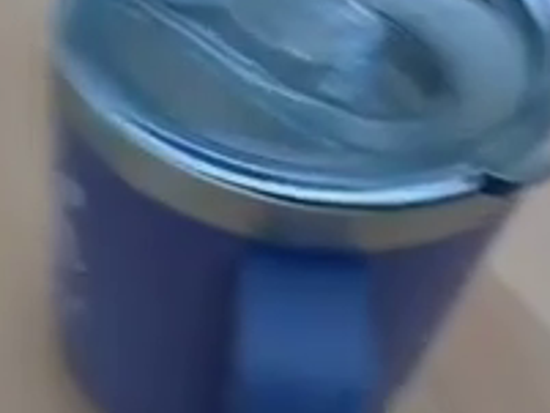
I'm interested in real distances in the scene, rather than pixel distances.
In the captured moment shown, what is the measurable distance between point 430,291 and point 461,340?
0.097 metres

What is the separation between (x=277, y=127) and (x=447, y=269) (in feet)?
0.134

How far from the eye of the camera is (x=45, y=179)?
0.904 ft

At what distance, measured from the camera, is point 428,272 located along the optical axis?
0.541 feet

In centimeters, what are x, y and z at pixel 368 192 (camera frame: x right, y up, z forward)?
(1.4, 0.2, 14.8)

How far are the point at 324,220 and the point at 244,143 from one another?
0.019 meters

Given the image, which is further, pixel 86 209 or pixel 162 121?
pixel 86 209

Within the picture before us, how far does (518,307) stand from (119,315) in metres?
0.136

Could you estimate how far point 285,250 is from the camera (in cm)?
15.3

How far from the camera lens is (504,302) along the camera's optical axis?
276 mm

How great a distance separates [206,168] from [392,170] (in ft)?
0.098

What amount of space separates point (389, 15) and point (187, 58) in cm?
4.1

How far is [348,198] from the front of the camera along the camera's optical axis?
0.481ft

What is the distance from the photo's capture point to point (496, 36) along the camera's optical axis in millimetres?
181

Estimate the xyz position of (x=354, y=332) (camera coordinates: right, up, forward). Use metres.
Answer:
(0.012, -0.021, 0.149)

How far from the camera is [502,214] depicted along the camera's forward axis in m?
0.163

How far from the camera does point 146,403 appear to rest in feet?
0.674

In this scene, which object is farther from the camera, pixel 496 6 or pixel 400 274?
pixel 496 6

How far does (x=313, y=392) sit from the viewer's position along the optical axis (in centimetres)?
14.5

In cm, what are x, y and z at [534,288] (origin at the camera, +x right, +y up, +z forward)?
(7.5, -2.5, 28.3)
